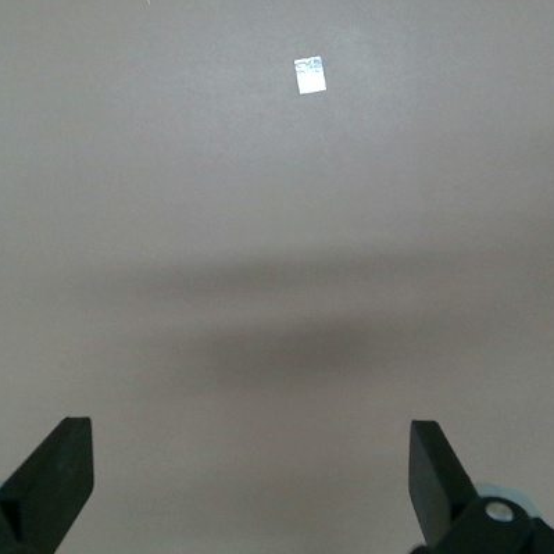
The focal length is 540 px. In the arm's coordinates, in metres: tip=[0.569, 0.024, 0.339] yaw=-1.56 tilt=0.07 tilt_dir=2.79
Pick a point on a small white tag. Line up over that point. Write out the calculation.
Small white tag: at (311, 75)
Where the gripper would land: (286, 236)
Gap right in the image ≈ 0.026 m
Gap up in the image ≈ 0.147 m
Image right, in the arm's axes = (cos(yaw), sin(yaw)) = (cos(-1.56), sin(-1.56)) = (0.011, -1.000)
Image up, in the arm's axes = (-sin(yaw), cos(yaw)) = (1.000, 0.011)
Move = gap right × image right + gap up × image up = 0.026 × (0.011, -1.000) + 0.147 × (1.000, 0.011) = (0.147, -0.024) m
Target = tip + move = (0.569, 0.024) + (0.147, -0.024) = (0.716, 0.000) m
Distance to move = √(0.147² + (-0.024)²) = 0.149 m
Lined up already (within 0.02 m)? 0.149 ≥ 0.02, so no
